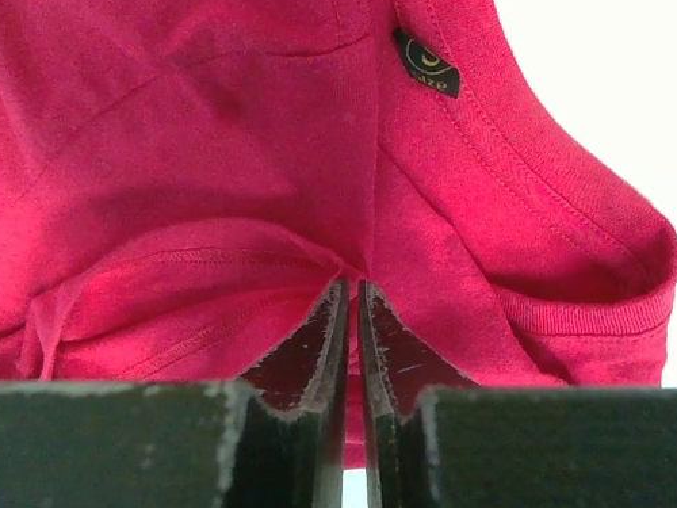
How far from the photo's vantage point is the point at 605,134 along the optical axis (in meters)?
0.144

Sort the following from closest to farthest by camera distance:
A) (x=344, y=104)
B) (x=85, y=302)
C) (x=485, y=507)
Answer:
(x=485, y=507) < (x=344, y=104) < (x=85, y=302)

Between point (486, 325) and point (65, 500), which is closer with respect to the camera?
point (65, 500)

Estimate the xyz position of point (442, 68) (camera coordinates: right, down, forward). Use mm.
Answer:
(25, -46, 129)

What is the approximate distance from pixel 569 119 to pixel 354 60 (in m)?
0.062

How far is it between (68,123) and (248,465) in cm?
15.4

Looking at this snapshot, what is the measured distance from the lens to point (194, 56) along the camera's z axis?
0.139 metres

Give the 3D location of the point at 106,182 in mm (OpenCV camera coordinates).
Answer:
(-73, -23, 167)

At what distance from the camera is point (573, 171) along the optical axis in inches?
5.78

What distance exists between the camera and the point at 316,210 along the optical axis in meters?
0.159

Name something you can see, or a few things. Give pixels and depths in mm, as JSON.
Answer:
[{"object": "small dark label", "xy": [427, 64], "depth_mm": 129}, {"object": "ribbed collar", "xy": [584, 186], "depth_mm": 148}]

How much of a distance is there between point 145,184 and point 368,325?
0.095 meters

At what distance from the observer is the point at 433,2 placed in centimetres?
12.9

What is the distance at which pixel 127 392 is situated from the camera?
3.7 cm

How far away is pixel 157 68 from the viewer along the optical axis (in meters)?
0.144

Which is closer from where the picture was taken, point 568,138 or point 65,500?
point 65,500

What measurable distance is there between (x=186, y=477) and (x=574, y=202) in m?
0.143

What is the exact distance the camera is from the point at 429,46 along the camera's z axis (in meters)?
0.135
